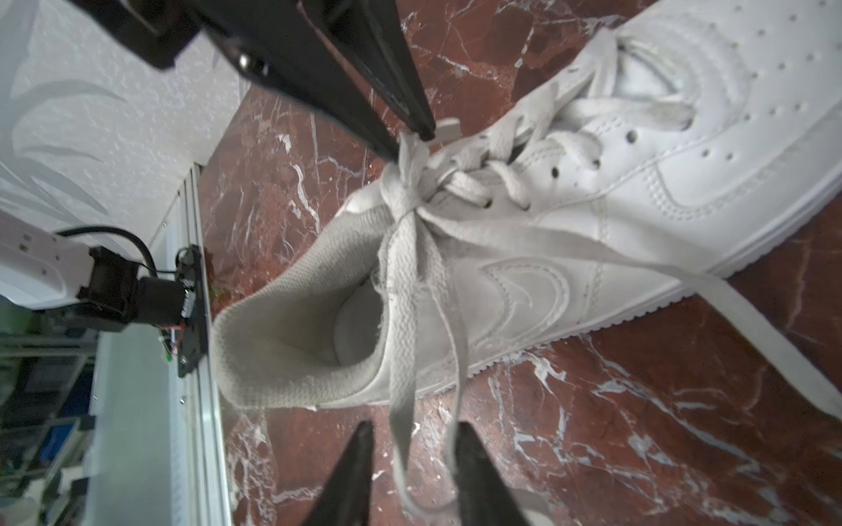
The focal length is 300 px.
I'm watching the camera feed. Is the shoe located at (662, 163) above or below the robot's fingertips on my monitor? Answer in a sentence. The shoe located at (662, 163) appears above the robot's fingertips in the image.
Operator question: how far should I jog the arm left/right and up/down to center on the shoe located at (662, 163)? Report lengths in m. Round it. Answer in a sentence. Shift it 0.08 m to the right and 0.07 m up.
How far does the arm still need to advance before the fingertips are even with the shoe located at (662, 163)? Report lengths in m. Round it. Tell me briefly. 0.04 m along the approach axis.
